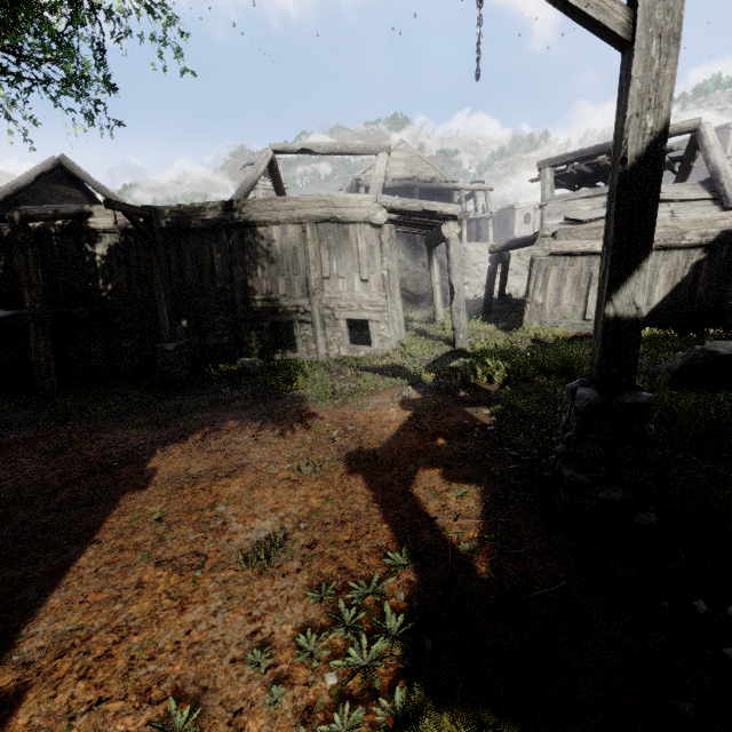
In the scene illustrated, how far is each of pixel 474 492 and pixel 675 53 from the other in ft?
13.2

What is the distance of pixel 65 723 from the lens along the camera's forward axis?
2.14 m

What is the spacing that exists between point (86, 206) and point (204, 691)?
14057 mm

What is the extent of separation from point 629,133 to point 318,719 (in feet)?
14.4

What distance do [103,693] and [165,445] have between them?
443 cm

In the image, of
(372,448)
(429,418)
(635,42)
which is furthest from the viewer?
(429,418)

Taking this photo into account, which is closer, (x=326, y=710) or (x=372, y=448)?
(x=326, y=710)

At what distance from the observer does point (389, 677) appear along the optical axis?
2166mm

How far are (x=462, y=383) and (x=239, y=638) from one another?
252 inches

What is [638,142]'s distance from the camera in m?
2.75

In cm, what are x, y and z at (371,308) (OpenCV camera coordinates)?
(16, -183, 1160)

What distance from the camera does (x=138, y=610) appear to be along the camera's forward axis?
2896 millimetres

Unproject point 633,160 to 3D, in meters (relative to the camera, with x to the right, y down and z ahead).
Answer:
(2.03, -1.56, 2.79)

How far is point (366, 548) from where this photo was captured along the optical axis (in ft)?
11.1

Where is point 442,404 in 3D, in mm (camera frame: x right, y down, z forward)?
(1439, 725, 6926)

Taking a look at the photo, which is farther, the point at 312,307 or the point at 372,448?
the point at 312,307

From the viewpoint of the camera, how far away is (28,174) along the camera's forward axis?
566 inches

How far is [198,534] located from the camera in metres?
3.79

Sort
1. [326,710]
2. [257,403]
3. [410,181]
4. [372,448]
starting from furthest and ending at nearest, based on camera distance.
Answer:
[410,181] > [257,403] > [372,448] > [326,710]

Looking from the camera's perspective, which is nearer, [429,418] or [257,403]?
[429,418]

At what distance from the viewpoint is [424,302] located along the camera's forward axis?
88.6ft

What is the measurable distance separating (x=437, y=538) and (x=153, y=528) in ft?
9.88

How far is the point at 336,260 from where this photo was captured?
37.5 feet
